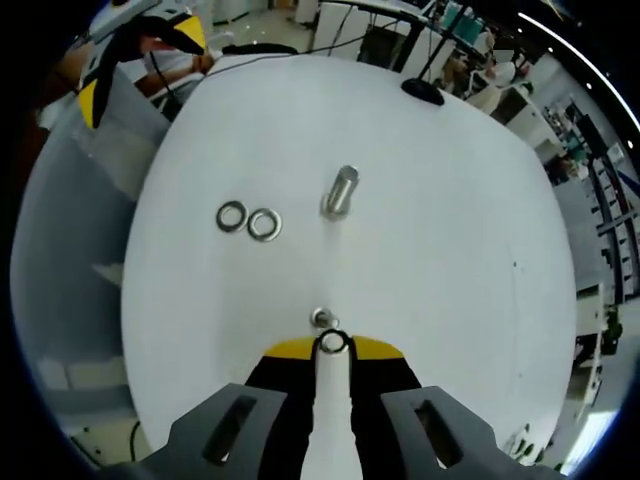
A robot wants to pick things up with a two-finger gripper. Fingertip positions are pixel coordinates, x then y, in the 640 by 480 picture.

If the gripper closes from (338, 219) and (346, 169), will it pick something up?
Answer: Yes

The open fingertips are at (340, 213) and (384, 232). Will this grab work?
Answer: No

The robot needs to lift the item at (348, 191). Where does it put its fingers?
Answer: [[324, 189], [355, 201]]

